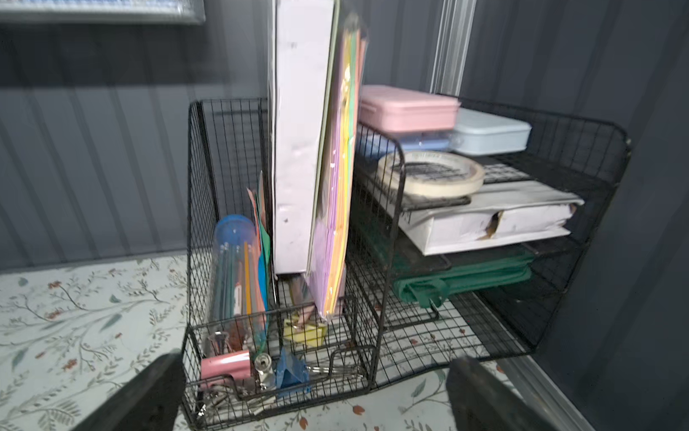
[request] Is the point at (6, 281) more than 100 centimeters from where the picture was taken? Write 1 for yes and 0 for no.
[reply] 0
[request] How far is the point at (156, 369) from where the picture was taken?
[reply] 8.0 centimeters
[request] Please give distance of the point at (240, 70) from the point at (286, 396).
[reply] 42.2 centimeters
[request] Camera distance of the point at (286, 396)?
[reply] 30.0 centimeters
[request] How far apart, point to point, are the point at (156, 369) and the point at (577, 69)?
[reply] 44.3 centimeters
